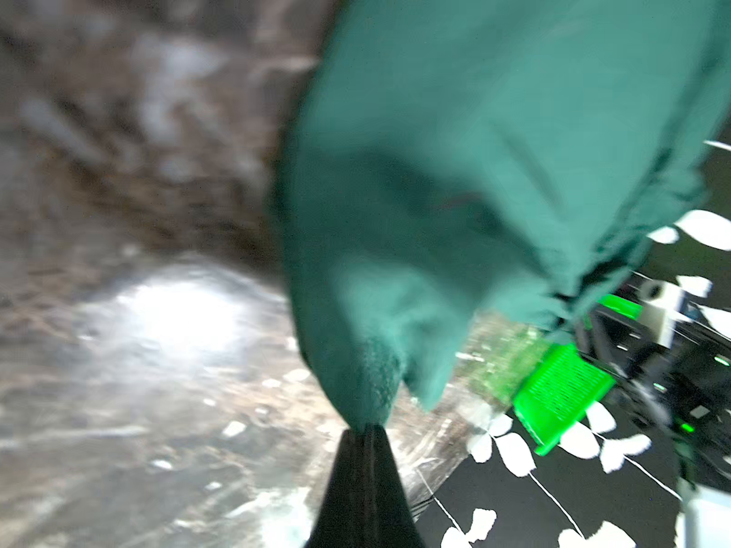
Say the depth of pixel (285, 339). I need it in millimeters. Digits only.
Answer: 113
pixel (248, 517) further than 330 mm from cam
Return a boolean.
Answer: False
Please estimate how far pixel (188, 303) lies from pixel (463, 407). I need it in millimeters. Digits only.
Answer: 378
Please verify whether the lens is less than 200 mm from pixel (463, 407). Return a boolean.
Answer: False
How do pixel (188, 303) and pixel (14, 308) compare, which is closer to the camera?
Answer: pixel (14, 308)
